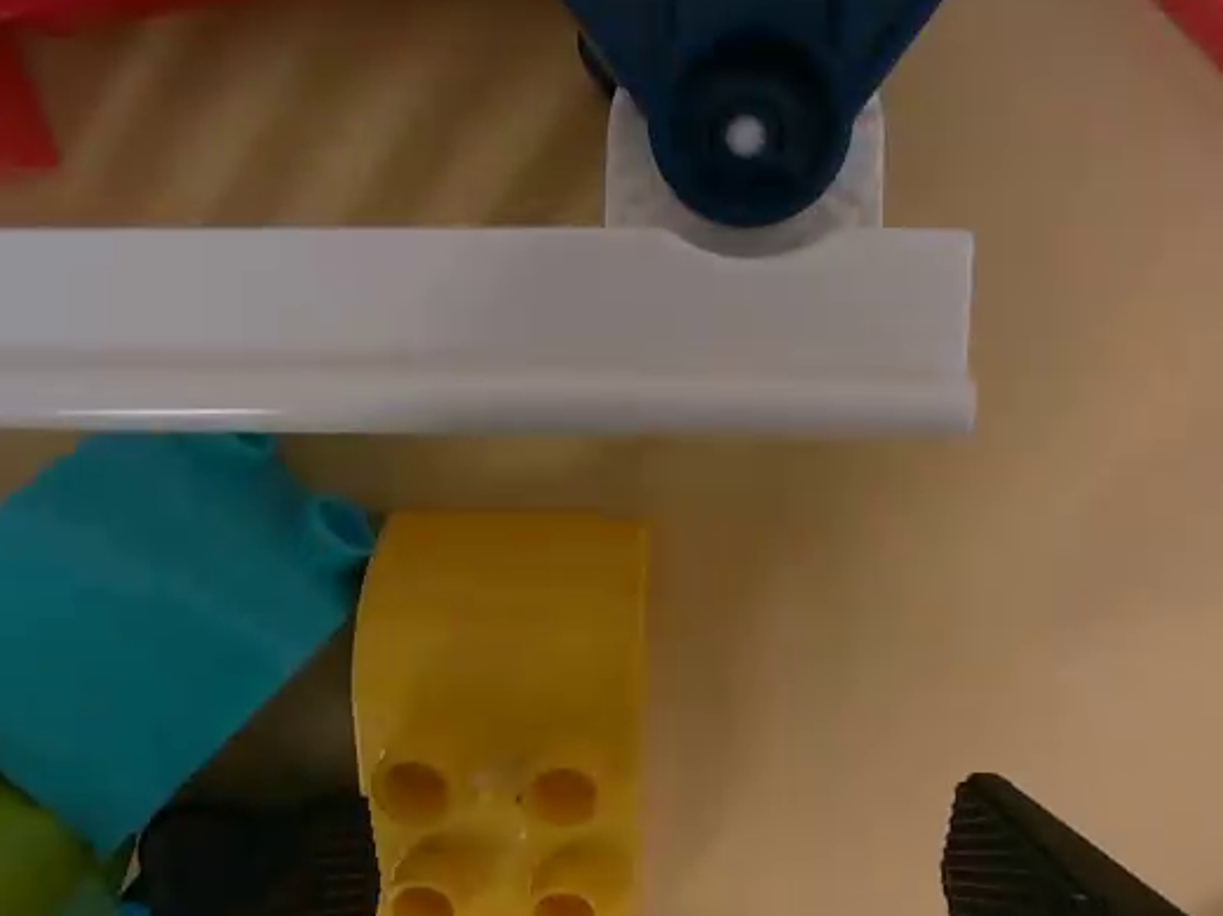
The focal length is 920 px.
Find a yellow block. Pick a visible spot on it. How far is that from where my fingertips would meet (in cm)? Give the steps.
Where the fingertips would meet: at (663, 832), depth ≈ 9.5 cm
Yellow block: at (501, 621), depth ≈ 10.0 cm
Forward = object depth − fingertip depth = 10.0 − 9.5 = 0.5 cm
Right of the fingertips ≈ -1.8 cm
Down from the fingertips ≈ -2.1 cm
Total distance = √(forward² + right² + down²) = √(0.5² + (-1.8)² + (-2.1)²) = 2.8 cm
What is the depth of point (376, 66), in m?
0.101
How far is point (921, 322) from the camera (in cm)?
6.8
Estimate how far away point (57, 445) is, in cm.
11.5
